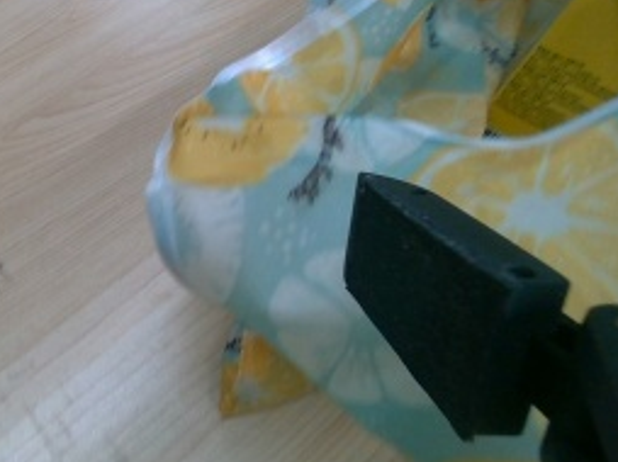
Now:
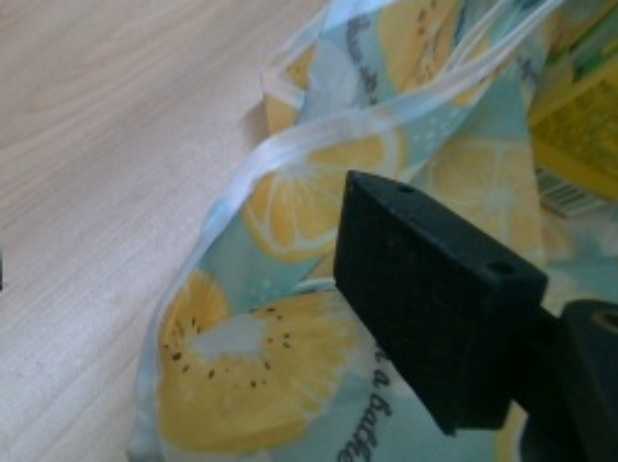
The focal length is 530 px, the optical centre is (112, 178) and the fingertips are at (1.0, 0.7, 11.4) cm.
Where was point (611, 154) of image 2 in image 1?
[560, 116]
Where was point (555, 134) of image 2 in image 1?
[515, 103]
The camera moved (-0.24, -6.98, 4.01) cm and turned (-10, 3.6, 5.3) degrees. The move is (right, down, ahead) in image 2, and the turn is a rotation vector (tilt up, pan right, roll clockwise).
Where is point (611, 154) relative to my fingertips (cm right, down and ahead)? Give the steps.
In image 1: (560, 116)
Lens distortion: small
With the camera's turn undone = (560, 116) rotated by (10, -3.6, -5.3) degrees = (511, -15)
Shift in y = -15 - 154 = -169 px
Pixels from centre = -15 - 178 = -193 px
Depth = (focal length * move down - pixels from centre * move ahead) / shift = (530 * (-6.98) - (-193) * 4.01) / (-169) = (-3699.4 - (-773.93)) / (-169) = -2925.47 / (-169) = 17.3 cm
Right of the camera ≈ 16.5 cm
Down from the camera ≈ -0.8 cm
From the fingertips = (right, down, depth) - fingertips = (16.5, -0.8, 17.3) - (1.0, 0.7, 11.4) = (15.5, -1.5, 5.9) cm
Is that point where the fingertips would close? no
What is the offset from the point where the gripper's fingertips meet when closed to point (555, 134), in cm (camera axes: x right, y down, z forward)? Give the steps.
In image 1: (515, 103)
Lens distortion: small
With the camera's turn undone = (515, 103) rotated by (10, -3.6, -5.3) degrees = (469, -25)
Shift in y = -25 - 134 = -159 px
Pixels from centre = -25 - 178 = -203 px
Depth = (focal length * move down - pixels from centre * move ahead) / shift = (530 * (-6.98) - (-203) * 4.01) / (-159) = (-3699.4 - (-814.03)) / (-159) = -2885.37 / (-159) = 18.1 cm
Right of the camera ≈ 15.3 cm
Down from the camera ≈ -1.5 cm
From the fingertips = (right, down, depth) - fingertips = (15.3, -1.5, 18.1) - (1.0, 0.7, 11.4) = (14.3, -2.2, 6.7) cm
Is that point where the fingertips would close? no
